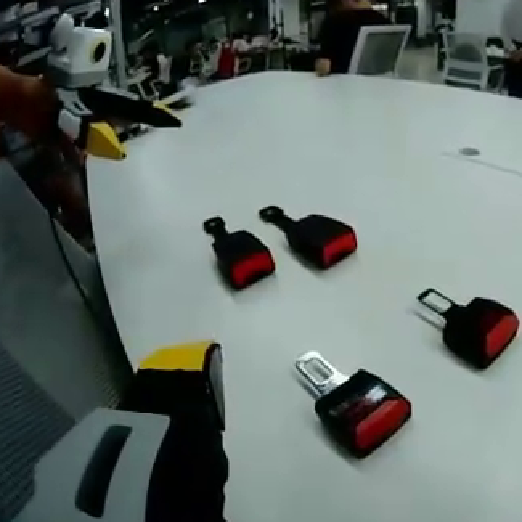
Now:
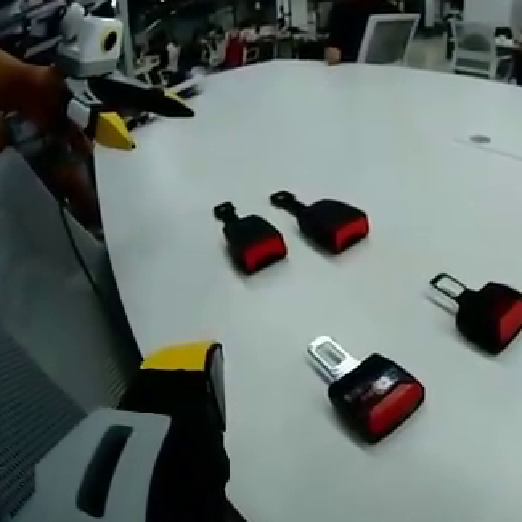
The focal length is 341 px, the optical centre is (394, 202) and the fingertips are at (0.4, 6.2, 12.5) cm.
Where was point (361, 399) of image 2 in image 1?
[347, 414]
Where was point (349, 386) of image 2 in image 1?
[336, 401]
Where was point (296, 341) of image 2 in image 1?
[284, 355]
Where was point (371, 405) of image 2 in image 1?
[358, 421]
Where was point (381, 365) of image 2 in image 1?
[368, 381]
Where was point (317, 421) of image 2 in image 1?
[305, 435]
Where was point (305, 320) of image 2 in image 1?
[294, 335]
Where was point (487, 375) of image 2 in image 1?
[475, 389]
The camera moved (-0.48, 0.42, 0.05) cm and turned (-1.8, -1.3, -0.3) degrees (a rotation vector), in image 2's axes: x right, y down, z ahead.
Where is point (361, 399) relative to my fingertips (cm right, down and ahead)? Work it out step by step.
In image 1: (347, 414)
Lens distortion: too large to triangulate
Depth by eye ≈ 18.4 cm
Right of the camera ≈ -2.0 cm
Down from the camera ≈ 12.2 cm
From the fingertips = (right, down, depth) - fingertips = (-2.0, 12.2, 18.4) - (0.4, 6.2, 12.5) = (-2.4, 6.0, 5.9) cm
Between the fingers? no
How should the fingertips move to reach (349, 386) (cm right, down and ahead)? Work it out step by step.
In image 1: (336, 401)
Lens distortion: too large to triangulate
Depth by eye ≈ 19.3 cm
Right of the camera ≈ -2.9 cm
Down from the camera ≈ 11.7 cm
From the fingertips = (right, down, depth) - fingertips = (-2.9, 11.7, 19.3) - (0.4, 6.2, 12.5) = (-3.3, 5.5, 6.8) cm
Between the fingers? no
